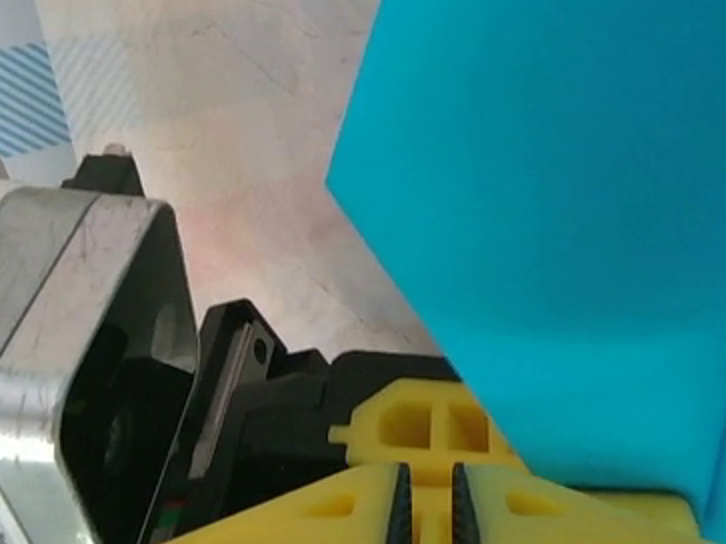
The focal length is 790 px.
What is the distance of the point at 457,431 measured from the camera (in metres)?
0.15

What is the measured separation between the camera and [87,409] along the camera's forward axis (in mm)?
102

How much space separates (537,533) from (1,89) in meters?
0.67

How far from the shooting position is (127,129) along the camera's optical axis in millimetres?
452

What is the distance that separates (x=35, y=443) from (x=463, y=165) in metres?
0.06

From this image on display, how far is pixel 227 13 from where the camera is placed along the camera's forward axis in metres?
0.27

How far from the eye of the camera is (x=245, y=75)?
0.891 feet

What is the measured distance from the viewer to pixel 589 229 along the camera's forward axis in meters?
0.11

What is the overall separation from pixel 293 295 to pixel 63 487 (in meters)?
0.20

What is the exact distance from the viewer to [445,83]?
0.311 ft

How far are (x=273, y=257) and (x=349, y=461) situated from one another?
0.17 m

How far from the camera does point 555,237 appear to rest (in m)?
0.11

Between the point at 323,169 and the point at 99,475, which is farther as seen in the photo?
the point at 323,169

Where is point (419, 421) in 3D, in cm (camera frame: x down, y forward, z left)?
(2.8, 15.3, -1.1)

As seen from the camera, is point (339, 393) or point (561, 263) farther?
point (339, 393)

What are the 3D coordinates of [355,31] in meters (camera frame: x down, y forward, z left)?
(-0.062, 0.198, 0.002)

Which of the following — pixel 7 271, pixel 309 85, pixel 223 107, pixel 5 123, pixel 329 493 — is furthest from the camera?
pixel 5 123

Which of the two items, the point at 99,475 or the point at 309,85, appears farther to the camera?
the point at 309,85

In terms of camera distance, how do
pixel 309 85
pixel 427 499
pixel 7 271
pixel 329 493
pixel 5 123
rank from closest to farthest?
1. pixel 329 493
2. pixel 7 271
3. pixel 427 499
4. pixel 309 85
5. pixel 5 123

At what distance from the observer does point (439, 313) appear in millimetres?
115

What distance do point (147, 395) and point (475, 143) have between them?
2.55 inches

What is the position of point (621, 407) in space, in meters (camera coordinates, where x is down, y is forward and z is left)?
(0.021, 0.124, -0.041)

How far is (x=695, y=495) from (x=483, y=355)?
50 millimetres
